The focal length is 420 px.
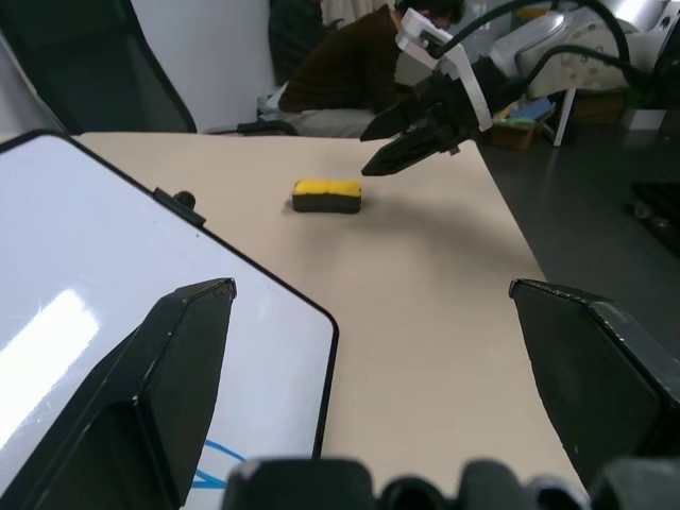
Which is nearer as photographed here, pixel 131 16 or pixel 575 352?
pixel 575 352

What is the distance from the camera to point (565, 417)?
0.08m

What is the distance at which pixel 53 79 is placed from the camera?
2.694 feet

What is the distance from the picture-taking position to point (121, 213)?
0.708 feet

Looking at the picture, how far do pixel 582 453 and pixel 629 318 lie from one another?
0.084 ft

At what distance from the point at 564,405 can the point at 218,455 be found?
138 millimetres

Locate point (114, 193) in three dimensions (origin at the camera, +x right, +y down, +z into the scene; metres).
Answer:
(-0.119, -0.034, 0.221)

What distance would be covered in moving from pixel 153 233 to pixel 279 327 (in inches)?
3.35

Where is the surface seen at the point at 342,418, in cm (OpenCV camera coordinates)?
(0.2, 8.5, 22.2)

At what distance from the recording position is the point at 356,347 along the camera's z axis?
264 mm

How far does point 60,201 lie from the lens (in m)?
0.20

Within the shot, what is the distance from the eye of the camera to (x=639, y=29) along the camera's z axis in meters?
0.28

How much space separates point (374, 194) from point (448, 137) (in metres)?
0.11

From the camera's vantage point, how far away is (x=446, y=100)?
347mm

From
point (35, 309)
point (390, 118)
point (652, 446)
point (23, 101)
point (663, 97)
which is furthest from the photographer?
point (23, 101)

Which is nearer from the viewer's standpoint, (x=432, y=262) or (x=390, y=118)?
(x=432, y=262)

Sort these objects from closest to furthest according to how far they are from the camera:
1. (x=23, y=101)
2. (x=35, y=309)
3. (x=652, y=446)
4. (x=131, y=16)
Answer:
(x=652, y=446)
(x=35, y=309)
(x=23, y=101)
(x=131, y=16)

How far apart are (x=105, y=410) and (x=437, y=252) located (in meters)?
0.32

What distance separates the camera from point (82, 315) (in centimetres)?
16.8

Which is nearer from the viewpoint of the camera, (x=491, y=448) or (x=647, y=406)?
(x=647, y=406)

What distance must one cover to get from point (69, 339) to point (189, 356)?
11.7 centimetres

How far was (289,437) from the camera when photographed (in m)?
0.20

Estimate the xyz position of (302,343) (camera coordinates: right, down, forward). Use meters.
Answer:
(-0.021, 0.050, 0.241)
